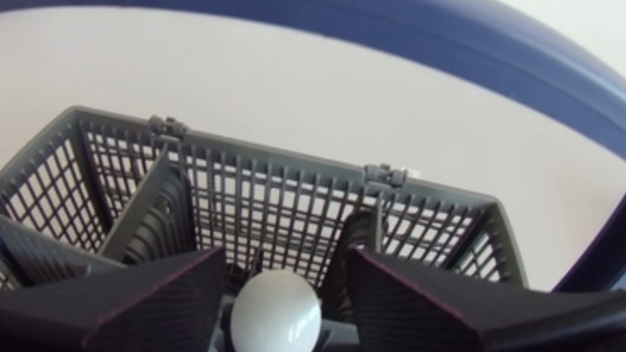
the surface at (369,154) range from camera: 36 centimeters
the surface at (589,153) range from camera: 45 centimeters
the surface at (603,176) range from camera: 41 centimeters
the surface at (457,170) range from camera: 37 centimeters
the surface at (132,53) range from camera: 44 centimeters
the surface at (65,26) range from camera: 48 centimeters
